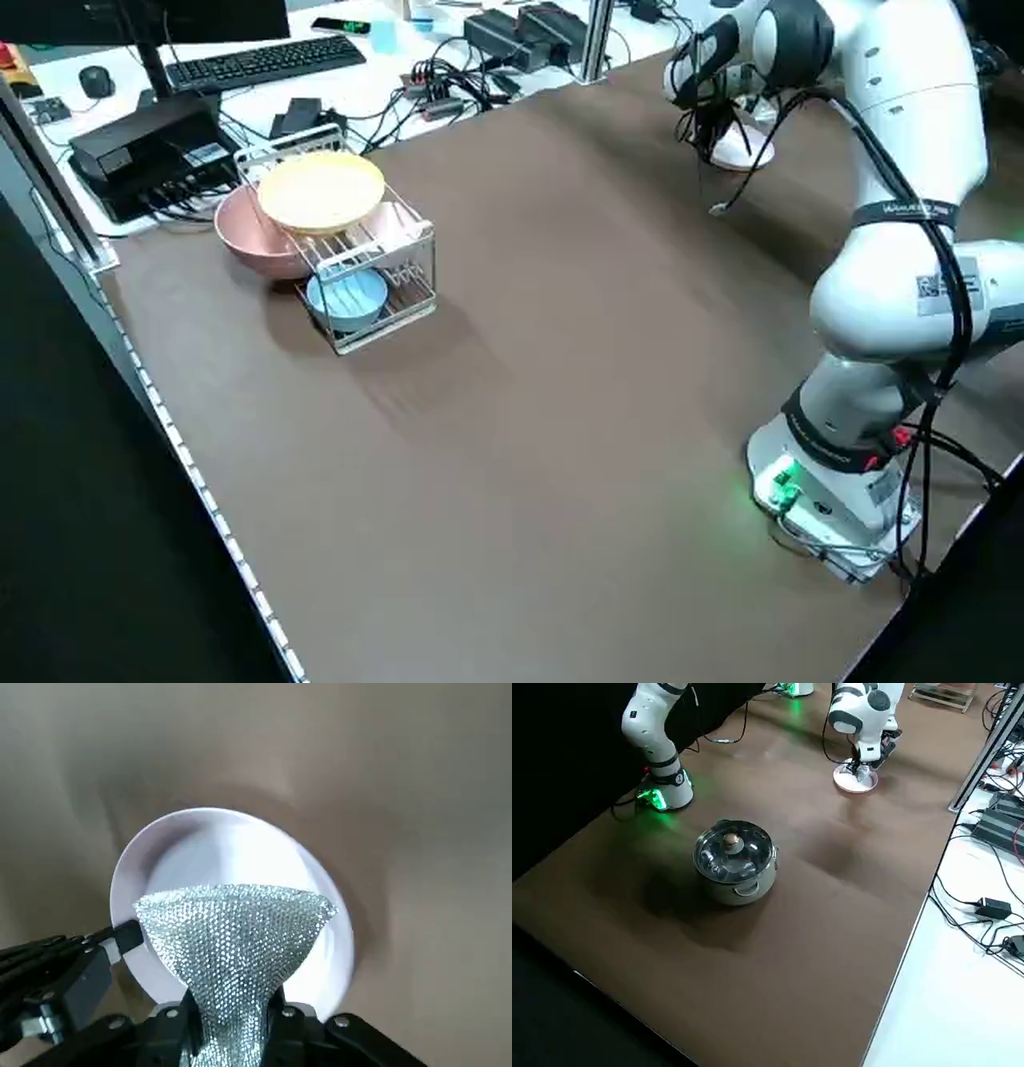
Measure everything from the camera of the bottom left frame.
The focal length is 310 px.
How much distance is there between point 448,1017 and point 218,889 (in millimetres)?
180

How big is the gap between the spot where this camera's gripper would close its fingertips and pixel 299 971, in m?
0.08

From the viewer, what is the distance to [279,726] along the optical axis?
0.18m

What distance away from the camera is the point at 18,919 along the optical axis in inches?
12.36

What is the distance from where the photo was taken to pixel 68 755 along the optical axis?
0.762 ft

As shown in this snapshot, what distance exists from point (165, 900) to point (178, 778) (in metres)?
0.11

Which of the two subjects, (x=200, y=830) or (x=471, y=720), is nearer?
(x=471, y=720)

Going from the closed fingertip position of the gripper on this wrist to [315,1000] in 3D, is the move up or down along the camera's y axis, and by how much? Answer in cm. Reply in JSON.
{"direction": "down", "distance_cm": 3.5}

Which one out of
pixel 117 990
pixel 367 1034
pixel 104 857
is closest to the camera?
pixel 367 1034

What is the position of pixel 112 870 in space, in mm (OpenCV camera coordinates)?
(-119, -5, 254)

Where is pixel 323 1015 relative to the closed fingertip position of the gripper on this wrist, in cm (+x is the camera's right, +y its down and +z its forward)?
(5.5, 4.3, 6.1)

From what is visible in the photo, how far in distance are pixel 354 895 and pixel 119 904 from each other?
0.570 ft

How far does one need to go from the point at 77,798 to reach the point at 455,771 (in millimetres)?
258

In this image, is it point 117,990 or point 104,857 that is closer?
point 104,857

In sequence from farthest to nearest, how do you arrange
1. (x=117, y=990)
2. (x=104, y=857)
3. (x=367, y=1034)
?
1. (x=117, y=990)
2. (x=104, y=857)
3. (x=367, y=1034)

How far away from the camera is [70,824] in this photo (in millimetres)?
253

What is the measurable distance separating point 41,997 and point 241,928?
128 millimetres

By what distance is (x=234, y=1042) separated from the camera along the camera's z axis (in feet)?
0.38

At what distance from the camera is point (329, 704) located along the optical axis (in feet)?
0.55

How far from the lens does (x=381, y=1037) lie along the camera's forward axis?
0.09m

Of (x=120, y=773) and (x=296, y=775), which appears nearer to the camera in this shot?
(x=296, y=775)

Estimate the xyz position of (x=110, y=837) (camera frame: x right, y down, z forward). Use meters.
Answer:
(-0.116, -0.031, 0.244)

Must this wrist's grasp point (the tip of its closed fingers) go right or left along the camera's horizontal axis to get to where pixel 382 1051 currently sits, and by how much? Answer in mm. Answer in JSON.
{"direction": "right", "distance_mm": 44}

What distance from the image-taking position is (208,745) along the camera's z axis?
0.19 metres

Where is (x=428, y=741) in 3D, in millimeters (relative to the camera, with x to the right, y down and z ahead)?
(88, -69, 157)

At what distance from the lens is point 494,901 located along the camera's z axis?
17.0 cm

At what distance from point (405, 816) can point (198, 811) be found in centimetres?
12.0
